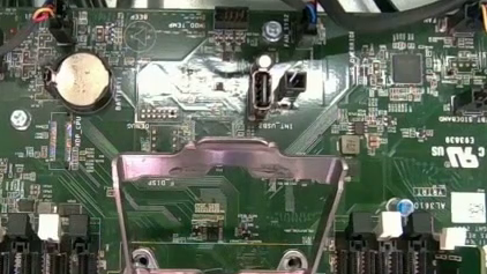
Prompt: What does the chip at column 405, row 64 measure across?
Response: It's about 1.2 cm across.

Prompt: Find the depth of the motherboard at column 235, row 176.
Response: Close to 17.1 cm.

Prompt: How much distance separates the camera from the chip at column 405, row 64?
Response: Close to 17.4 cm.

